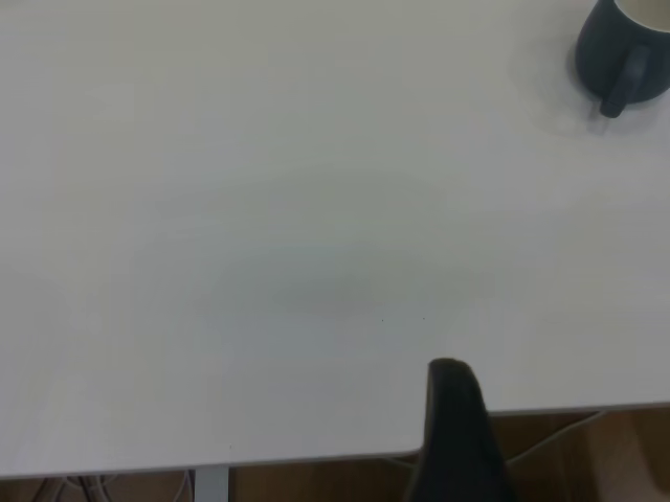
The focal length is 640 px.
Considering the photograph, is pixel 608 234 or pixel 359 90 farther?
pixel 359 90

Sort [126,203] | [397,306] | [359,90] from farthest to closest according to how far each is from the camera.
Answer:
[359,90], [126,203], [397,306]

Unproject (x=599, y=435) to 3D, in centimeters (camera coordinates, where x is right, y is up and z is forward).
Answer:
(51.9, -35.9, 130.8)

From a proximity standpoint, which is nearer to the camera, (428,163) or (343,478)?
(428,163)

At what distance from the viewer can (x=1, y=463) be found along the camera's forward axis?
448 millimetres

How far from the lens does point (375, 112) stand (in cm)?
57.0

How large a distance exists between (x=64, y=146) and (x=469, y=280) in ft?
1.18

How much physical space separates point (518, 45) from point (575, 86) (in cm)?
6.6

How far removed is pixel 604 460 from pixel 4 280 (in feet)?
3.87

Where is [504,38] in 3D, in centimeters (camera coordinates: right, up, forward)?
(15.1, 20.7, 60.4)

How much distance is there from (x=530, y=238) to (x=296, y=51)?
0.28m

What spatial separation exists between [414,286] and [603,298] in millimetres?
145

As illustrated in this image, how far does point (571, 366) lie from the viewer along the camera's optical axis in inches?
18.69

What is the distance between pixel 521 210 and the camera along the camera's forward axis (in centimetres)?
52.8

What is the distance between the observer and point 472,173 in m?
0.54

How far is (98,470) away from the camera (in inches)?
17.62

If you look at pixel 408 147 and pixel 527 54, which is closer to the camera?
pixel 408 147

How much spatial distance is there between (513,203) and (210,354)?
0.891ft

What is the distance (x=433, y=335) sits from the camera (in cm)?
48.5

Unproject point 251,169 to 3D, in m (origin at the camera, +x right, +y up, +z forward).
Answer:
(-0.077, 0.076, 0.546)

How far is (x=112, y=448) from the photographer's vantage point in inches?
17.79

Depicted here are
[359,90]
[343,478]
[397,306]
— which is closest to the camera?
[397,306]

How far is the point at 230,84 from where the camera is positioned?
0.58m
